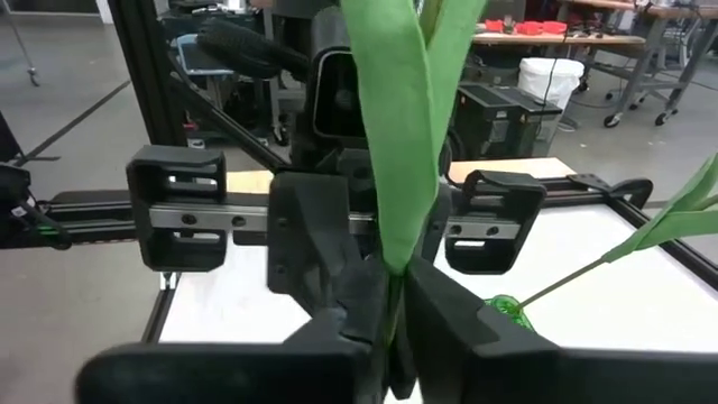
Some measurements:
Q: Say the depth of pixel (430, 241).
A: about 5.5 in
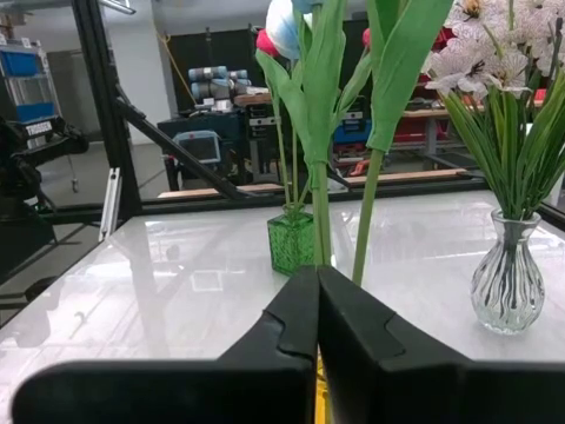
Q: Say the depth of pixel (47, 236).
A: about 121.0 in
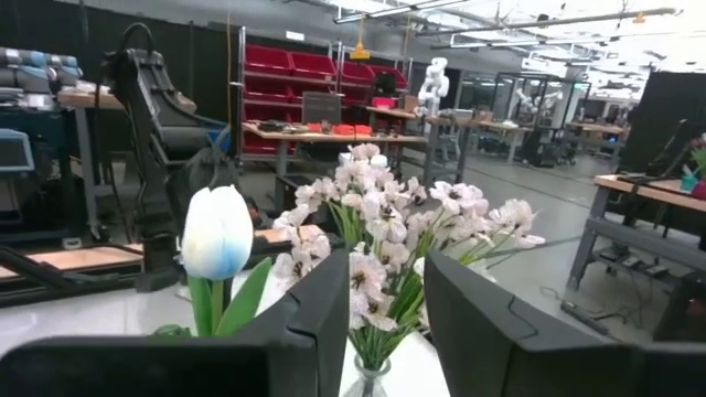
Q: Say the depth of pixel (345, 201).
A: about 13.7 in
